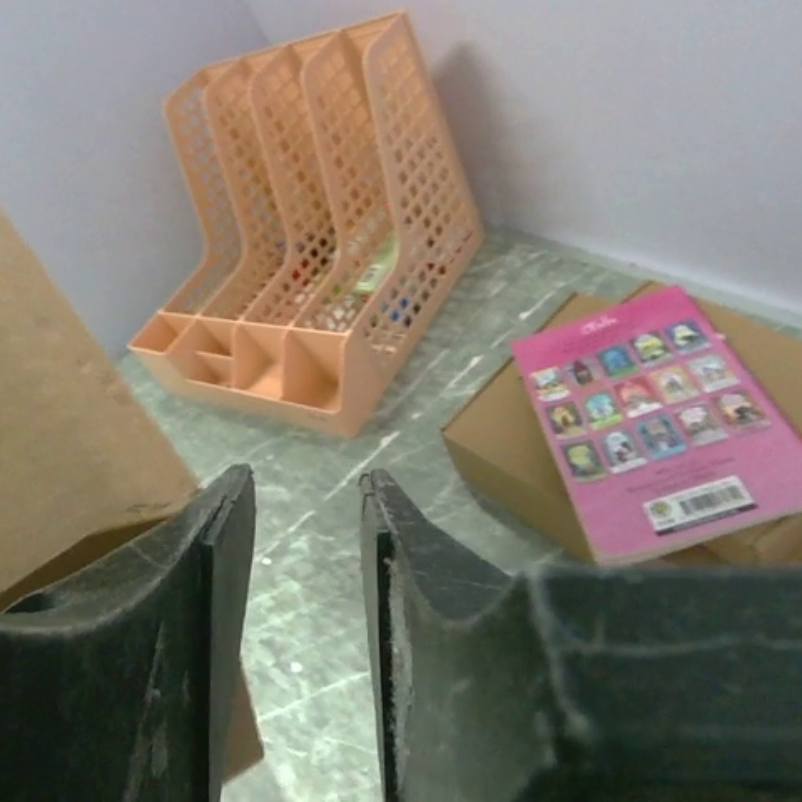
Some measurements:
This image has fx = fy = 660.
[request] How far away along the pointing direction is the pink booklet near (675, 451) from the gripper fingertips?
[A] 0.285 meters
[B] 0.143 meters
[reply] [B] 0.143 meters
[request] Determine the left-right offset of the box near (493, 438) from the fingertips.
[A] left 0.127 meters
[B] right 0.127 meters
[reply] [B] right 0.127 meters
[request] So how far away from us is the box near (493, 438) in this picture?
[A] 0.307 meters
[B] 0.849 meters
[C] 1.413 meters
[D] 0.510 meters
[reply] [D] 0.510 meters
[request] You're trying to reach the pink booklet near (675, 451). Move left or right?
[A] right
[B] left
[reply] [A] right
